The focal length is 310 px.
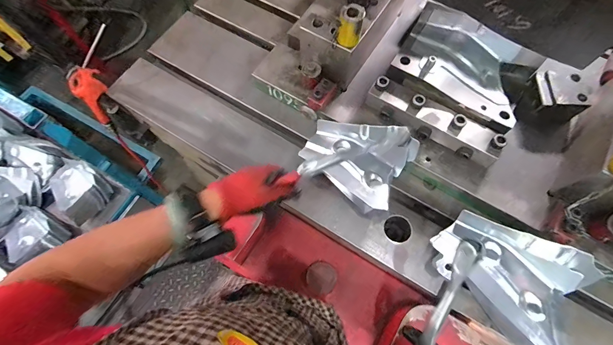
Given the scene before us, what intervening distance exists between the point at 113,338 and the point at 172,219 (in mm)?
173

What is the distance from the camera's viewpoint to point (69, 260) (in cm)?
29.9

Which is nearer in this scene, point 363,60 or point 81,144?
point 363,60

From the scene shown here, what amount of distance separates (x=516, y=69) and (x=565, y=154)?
198 millimetres

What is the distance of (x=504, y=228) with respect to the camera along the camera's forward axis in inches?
19.04

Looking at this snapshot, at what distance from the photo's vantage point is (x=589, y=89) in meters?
0.595

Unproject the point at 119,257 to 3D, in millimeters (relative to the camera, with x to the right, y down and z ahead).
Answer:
(-204, 93, 334)

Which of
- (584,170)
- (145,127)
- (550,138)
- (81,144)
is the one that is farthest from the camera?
(81,144)

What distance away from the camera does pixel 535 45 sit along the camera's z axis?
38.9 cm

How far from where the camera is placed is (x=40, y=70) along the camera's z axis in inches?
58.97

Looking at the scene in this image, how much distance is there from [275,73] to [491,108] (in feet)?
1.401

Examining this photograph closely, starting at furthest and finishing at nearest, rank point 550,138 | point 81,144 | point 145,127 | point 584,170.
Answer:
point 81,144, point 145,127, point 550,138, point 584,170

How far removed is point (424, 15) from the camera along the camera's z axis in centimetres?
57.8

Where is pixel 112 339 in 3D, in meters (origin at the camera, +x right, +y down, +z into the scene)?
(-0.138, 0.119, 0.218)

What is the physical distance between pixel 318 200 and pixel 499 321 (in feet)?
1.183

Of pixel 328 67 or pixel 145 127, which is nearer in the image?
pixel 328 67

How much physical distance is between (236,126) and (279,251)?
281 millimetres

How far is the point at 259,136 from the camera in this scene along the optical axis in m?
0.672

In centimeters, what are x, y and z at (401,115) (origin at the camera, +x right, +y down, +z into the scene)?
(18.1, -10.8, 58.5)

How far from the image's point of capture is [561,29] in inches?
14.26

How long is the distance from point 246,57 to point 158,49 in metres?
0.191

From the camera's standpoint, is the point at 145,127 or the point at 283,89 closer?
the point at 283,89

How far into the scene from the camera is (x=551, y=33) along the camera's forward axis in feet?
1.218
